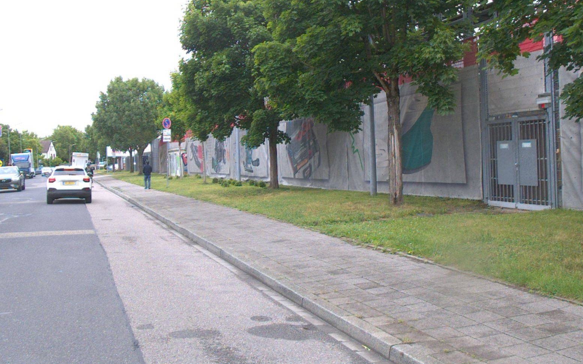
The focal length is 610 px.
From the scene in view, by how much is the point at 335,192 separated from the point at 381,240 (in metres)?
11.3

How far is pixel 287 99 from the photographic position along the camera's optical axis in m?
15.7

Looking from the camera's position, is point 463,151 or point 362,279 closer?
point 362,279

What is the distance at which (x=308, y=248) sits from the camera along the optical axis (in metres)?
10.3

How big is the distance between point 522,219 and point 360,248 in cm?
333

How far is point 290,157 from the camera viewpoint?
95.0 ft

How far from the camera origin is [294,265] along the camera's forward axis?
8768 mm

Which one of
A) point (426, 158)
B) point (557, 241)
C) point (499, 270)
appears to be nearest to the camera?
point (499, 270)

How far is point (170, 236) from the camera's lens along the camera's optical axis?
14.0 metres

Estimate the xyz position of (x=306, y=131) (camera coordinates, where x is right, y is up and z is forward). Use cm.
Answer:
(67, 215, 2680)

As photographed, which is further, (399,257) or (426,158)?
(426,158)

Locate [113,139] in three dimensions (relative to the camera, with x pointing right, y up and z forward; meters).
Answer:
(-19.01, 4.31, 64.39)

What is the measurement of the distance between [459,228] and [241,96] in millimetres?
15401

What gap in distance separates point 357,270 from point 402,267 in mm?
596

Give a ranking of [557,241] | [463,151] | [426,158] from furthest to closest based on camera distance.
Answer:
1. [426,158]
2. [463,151]
3. [557,241]

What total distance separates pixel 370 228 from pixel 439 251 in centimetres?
260

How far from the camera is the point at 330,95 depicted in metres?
16.0

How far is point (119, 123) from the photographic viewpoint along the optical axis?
62.5m

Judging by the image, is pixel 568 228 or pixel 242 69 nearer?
pixel 568 228

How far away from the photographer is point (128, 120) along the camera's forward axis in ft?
205

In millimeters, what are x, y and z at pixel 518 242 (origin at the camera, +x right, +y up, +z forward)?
(3295, -839, 8835)

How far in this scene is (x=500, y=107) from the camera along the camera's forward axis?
14.7m

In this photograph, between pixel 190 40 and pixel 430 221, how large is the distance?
560 inches
